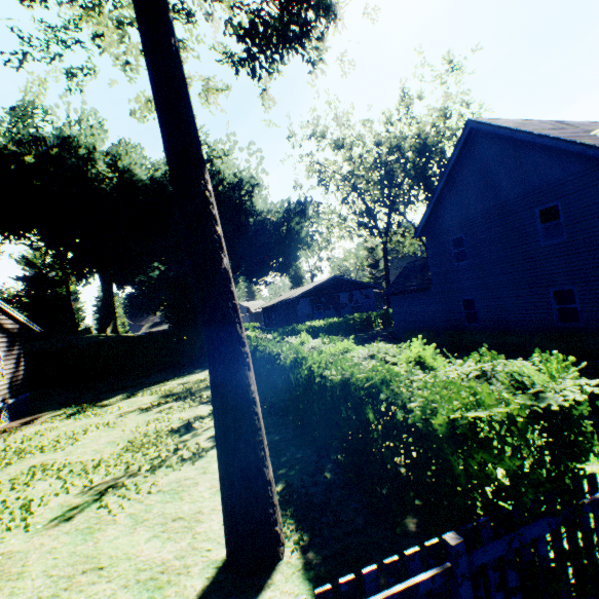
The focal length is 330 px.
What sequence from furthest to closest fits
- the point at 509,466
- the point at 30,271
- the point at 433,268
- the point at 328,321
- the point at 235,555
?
the point at 30,271
the point at 328,321
the point at 433,268
the point at 235,555
the point at 509,466

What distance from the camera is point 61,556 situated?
5.25 metres

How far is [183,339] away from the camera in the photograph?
2812 centimetres

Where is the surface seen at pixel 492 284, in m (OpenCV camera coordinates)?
(9.87, -0.78, 17.01)

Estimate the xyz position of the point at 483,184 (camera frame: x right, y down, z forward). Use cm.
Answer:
(924, -579, 1671)

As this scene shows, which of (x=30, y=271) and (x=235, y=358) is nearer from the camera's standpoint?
(x=235, y=358)

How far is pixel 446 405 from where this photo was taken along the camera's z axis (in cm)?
362

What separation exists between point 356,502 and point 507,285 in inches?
579

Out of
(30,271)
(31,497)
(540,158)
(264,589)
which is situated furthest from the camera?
(30,271)

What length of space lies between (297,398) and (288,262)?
35542 mm

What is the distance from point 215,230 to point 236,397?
235 cm

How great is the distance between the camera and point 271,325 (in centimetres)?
5184

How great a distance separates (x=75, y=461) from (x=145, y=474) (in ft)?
10.3

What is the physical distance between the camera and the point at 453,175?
1837 centimetres

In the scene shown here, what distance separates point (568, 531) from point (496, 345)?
14.4 m

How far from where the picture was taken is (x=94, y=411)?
51.4 feet

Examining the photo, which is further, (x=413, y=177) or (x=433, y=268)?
(x=413, y=177)

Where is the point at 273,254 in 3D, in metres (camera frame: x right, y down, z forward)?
(-3.49, -6.06, 44.06)

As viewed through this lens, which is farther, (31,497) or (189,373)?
(189,373)

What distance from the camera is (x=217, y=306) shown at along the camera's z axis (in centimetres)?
456

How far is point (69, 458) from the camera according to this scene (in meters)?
9.68

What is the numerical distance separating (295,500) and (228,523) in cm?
167

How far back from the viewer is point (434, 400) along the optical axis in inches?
149
